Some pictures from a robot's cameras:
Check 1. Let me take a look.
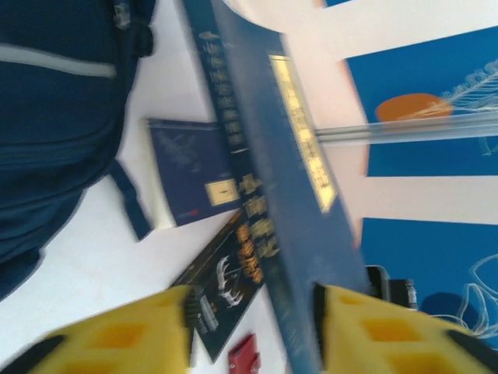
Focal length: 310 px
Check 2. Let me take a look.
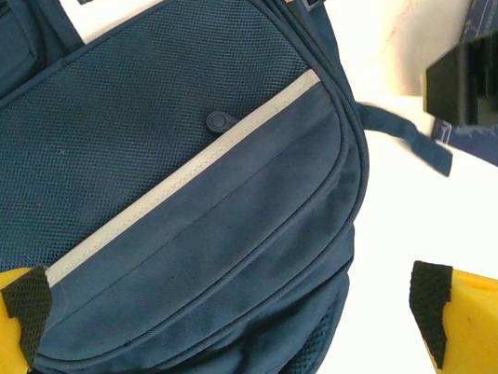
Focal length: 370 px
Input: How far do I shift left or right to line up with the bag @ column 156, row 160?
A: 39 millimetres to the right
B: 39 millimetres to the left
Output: B
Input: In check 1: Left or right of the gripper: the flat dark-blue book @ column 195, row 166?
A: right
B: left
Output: B
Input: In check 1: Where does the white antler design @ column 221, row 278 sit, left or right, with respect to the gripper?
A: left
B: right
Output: A
